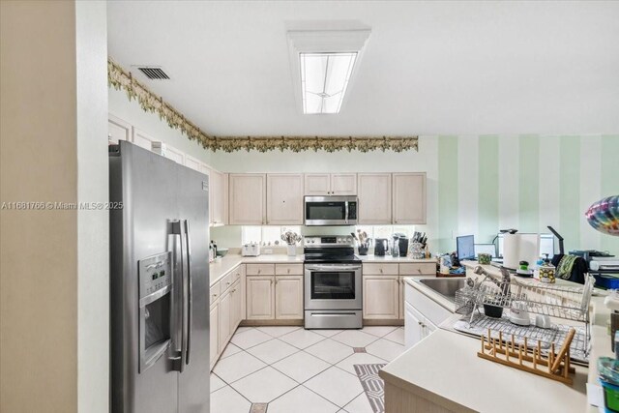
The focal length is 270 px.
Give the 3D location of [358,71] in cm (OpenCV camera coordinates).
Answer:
(39, -109, 214)

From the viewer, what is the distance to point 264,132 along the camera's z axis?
3859mm

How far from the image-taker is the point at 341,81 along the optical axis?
2.17 meters

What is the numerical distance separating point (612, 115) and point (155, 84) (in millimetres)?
5023

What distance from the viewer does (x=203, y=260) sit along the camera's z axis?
1706 millimetres

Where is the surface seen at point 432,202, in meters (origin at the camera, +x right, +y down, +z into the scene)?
(1.93, -0.06, 4.15)

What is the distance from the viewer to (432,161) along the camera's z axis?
416 centimetres

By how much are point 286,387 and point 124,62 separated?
297 cm

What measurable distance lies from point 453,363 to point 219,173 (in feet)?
11.2

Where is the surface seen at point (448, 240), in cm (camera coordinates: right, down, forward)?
(216, 53, 412)

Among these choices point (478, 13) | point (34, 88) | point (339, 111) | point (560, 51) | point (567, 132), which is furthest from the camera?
point (567, 132)

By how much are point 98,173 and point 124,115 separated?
165 cm

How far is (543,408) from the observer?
2.93 feet

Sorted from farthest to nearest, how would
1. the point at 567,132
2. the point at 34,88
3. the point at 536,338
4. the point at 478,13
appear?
the point at 567,132 > the point at 478,13 > the point at 536,338 > the point at 34,88

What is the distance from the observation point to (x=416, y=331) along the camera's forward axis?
238cm

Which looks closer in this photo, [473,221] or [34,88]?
[34,88]

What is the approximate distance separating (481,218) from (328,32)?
12.3ft

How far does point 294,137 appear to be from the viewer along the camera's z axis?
413 centimetres

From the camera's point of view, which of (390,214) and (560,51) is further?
(390,214)

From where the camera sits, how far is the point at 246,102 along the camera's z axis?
108 inches

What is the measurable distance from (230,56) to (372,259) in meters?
2.95

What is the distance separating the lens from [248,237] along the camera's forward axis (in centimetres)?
425

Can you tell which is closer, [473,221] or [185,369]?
[185,369]
